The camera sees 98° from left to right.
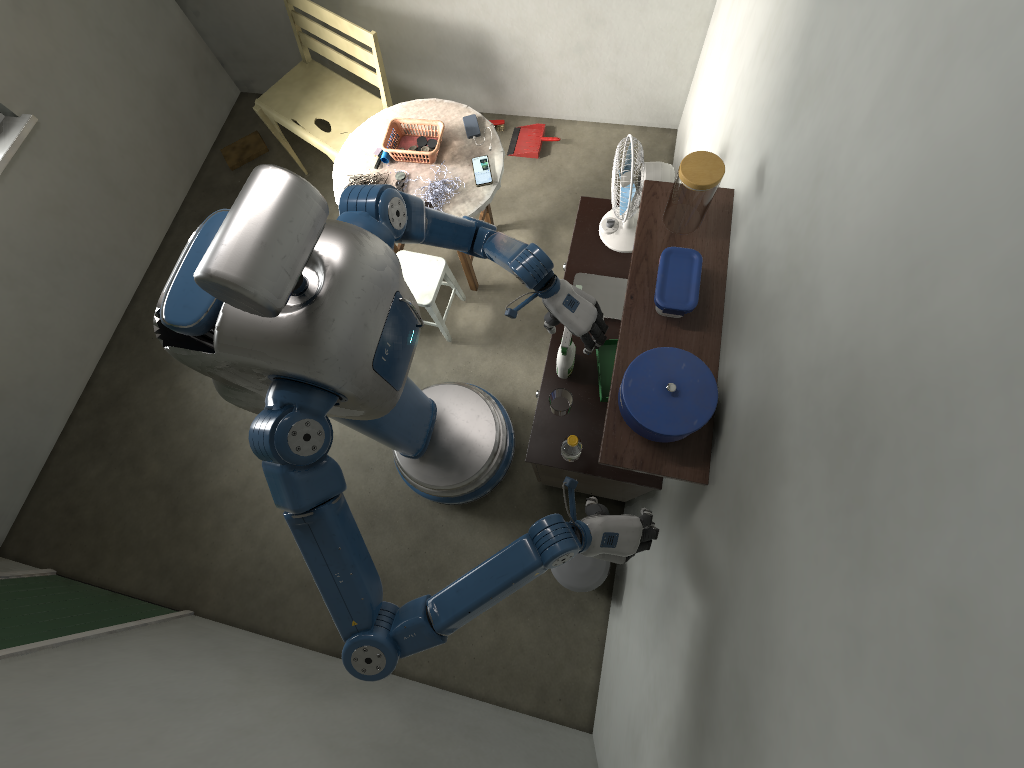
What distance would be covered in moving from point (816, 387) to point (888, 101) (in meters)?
0.365

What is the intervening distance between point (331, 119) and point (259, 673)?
2.843m

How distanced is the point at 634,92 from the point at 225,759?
3550 millimetres

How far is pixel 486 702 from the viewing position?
198.3cm

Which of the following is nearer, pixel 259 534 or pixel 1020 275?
pixel 1020 275

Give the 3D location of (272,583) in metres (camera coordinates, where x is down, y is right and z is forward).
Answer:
(1.005, -1.206, 2.231)

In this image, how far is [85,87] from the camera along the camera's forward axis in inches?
95.75

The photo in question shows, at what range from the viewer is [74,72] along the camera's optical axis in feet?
7.785

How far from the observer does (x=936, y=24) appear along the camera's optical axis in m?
0.487

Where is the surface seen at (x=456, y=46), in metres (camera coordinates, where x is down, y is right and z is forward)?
(-2.050, -0.337, 2.691)

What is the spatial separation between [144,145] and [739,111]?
3.397 meters

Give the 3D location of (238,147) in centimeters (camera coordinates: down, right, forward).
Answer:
(-168.8, -195.2, 316.1)

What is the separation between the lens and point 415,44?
273.5 cm

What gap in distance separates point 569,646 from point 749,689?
5.205 ft

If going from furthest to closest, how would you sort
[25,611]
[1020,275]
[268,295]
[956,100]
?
[25,611] > [268,295] > [956,100] > [1020,275]

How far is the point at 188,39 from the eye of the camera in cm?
293.4

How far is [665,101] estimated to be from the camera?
107.49 inches

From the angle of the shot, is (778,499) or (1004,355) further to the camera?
(778,499)

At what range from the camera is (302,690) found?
1.708 m

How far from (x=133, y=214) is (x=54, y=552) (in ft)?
6.626

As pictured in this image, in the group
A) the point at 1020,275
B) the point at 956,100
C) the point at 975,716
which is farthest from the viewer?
the point at 956,100

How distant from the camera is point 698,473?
0.973 m

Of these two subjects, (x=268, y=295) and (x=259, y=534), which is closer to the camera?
(x=268, y=295)
